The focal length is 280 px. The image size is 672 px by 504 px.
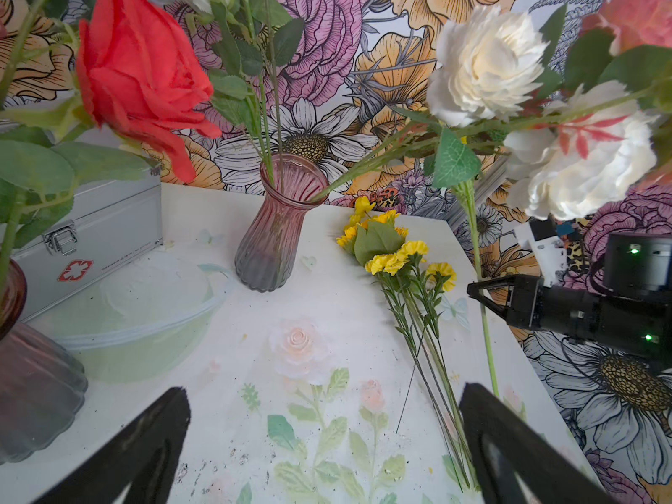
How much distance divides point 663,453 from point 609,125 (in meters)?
0.730

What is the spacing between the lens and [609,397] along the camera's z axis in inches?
24.23

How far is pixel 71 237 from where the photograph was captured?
31.5cm

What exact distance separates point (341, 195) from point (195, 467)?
22.46 inches

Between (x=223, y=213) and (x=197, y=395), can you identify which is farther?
(x=223, y=213)

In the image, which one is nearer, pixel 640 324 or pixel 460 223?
pixel 640 324

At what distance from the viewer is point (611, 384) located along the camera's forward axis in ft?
2.012

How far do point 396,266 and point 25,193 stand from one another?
1.683 ft

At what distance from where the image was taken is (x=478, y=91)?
0.574 feet

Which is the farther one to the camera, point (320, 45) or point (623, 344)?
point (320, 45)

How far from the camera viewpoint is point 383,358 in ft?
1.736

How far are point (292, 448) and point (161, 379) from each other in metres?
0.195

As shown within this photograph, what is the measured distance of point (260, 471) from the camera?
0.360 m

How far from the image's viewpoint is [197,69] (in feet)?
0.514

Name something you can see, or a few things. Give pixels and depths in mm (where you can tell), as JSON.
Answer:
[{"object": "brushed-metal case", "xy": [98, 226], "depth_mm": 341}, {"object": "shallow clear plastic tub", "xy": [143, 314]}]

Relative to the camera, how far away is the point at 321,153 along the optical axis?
0.611 m

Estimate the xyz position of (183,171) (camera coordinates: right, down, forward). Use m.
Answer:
(-0.090, -0.045, 0.164)

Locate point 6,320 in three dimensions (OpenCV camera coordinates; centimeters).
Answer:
(-21.4, 4.2, 17.8)
